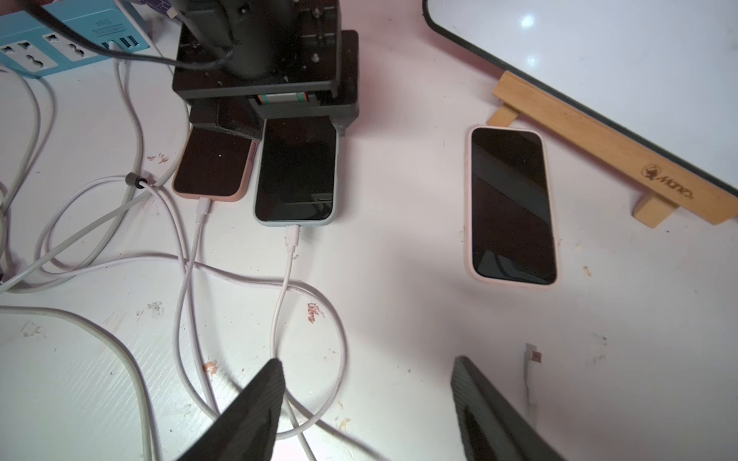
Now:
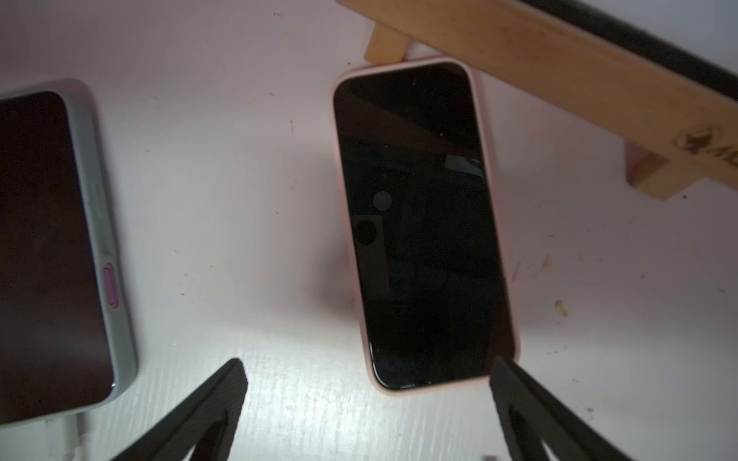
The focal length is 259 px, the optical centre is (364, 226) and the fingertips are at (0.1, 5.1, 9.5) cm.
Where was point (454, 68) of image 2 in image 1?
[534, 135]
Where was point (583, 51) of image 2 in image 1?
[597, 126]
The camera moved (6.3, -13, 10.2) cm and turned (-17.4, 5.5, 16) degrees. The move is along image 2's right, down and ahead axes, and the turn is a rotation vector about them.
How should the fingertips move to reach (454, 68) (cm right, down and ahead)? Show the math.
In image 1: (534, 135)
Lens distortion: small
With the camera's turn undone = (534, 135) rotated by (17.4, -5.5, -16) degrees = (483, -8)
Shift in y = -8 - 68 = -76 px
Pixels from centre = -8 - 226 = -234 px
Depth = (focal length · move down - pixels from centre · move ahead) / shift = (259 · (-13) - (-234) · 10.2) / (-76) = (-3367 - (-2386.8)) / (-76) = -980.2 / (-76) = 12.9 cm
Right of the camera ≈ 4.5 cm
Down from the camera ≈ -7.4 cm
From the fingertips = (right, down, depth) - fingertips = (4.5, -7.4, 12.9) - (0.1, 5.1, 9.5) = (4.4, -12.5, 3.4) cm
Between the fingers? no
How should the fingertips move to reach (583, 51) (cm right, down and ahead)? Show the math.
In image 1: (597, 126)
Lens distortion: small
With the camera's turn undone = (597, 126) rotated by (17.4, -5.5, -16) degrees = (549, -37)
Shift in y = -37 - 51 = -88 px
Pixels from centre = -37 - 226 = -263 px
Depth = (focal length · move down - pixels from centre · move ahead) / shift = (259 · (-13) - (-263) · 10.2) / (-88) = (-3367 - (-2682.6)) / (-88) = -684.4 / (-88) = 7.8 cm
Right of the camera ≈ 6.7 cm
Down from the camera ≈ -5.0 cm
From the fingertips = (right, down, depth) - fingertips = (6.7, -5.0, 7.8) - (0.1, 5.1, 9.5) = (6.6, -10.1, -1.7) cm
Between the fingers? no
